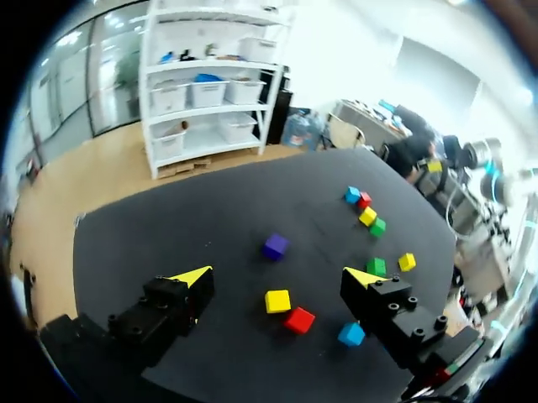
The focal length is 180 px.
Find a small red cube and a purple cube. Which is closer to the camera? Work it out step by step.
Small red cube: at (299, 321), depth: about 20.7 cm
Purple cube: at (275, 247), depth: about 28.5 cm
Compare the depths: 20.7 < 28.5
Closer to the camera: small red cube
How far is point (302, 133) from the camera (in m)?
2.13
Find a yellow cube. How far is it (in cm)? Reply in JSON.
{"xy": [277, 300], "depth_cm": 22.3}
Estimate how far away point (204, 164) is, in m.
1.54
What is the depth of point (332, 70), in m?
2.10
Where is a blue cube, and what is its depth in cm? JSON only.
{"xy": [351, 335], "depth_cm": 19.6}
